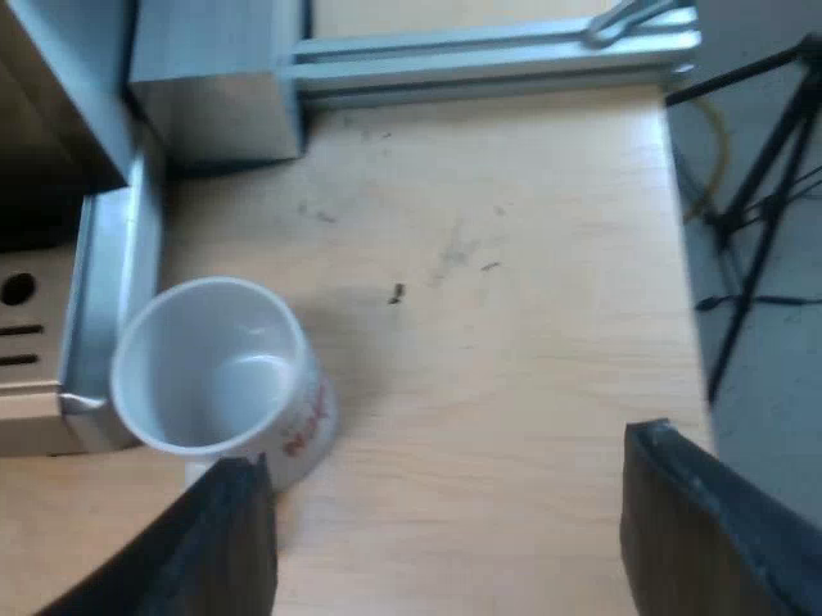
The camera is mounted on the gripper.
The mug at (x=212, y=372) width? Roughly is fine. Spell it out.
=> three inches
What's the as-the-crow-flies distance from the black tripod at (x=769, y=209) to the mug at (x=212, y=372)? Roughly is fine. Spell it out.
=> thirty-four inches
